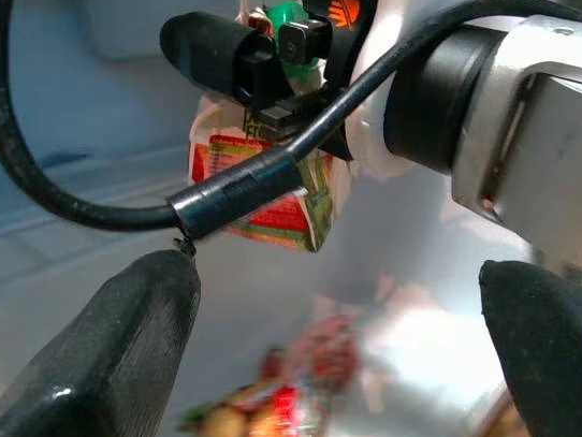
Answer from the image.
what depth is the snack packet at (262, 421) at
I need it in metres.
0.268 m

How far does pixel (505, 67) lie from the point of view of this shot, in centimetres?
10.0 cm

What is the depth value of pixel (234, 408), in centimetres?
28.2 cm

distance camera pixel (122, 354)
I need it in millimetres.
62 mm

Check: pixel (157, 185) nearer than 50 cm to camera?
yes

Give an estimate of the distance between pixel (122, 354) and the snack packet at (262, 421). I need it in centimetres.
23.2 cm

